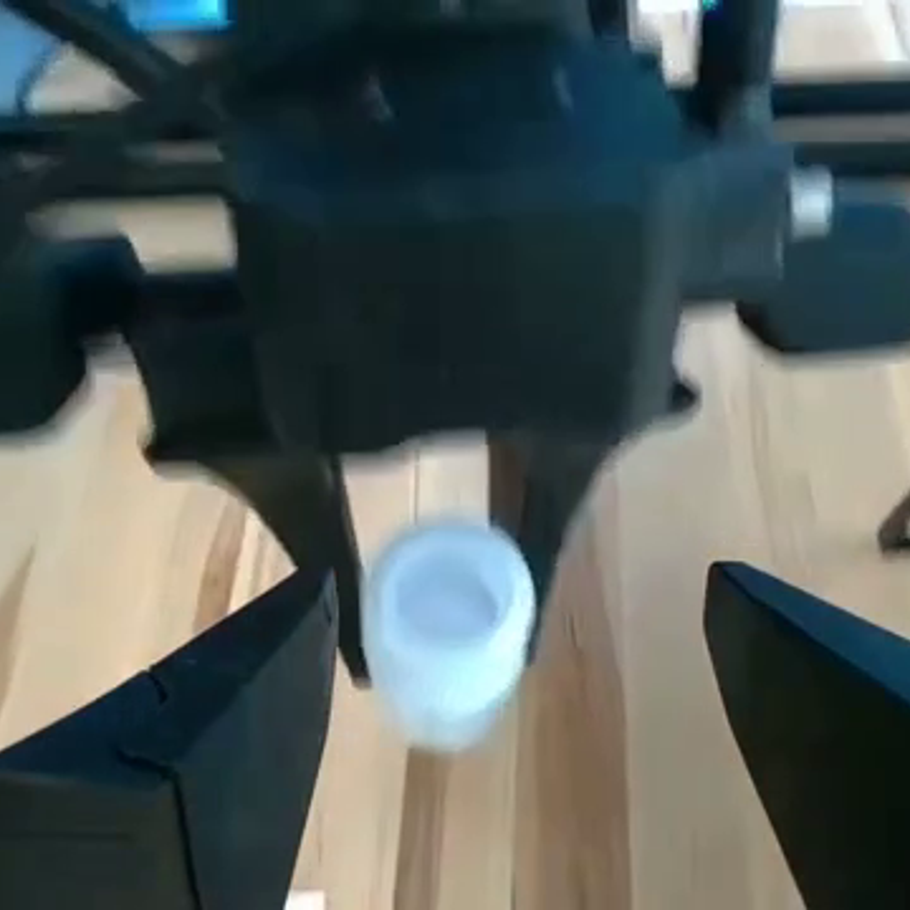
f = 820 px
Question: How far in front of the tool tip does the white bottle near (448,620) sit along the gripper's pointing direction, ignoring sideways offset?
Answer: 1.4 in

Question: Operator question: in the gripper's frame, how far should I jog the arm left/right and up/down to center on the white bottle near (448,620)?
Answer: 0.5 in to the left and 1.0 in down

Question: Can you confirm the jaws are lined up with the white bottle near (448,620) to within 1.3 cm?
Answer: No

